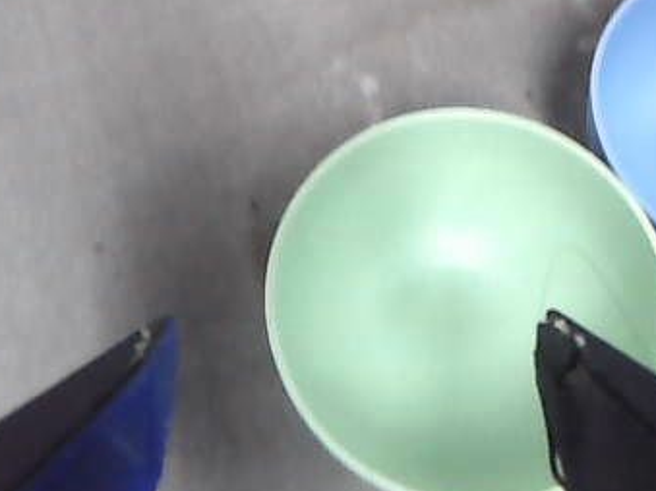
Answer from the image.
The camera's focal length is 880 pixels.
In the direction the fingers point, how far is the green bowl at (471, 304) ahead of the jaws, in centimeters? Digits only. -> 23.1
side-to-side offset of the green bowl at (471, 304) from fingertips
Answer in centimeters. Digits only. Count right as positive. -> 5.0
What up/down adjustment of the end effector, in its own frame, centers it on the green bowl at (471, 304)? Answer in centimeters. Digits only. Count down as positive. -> 12.4
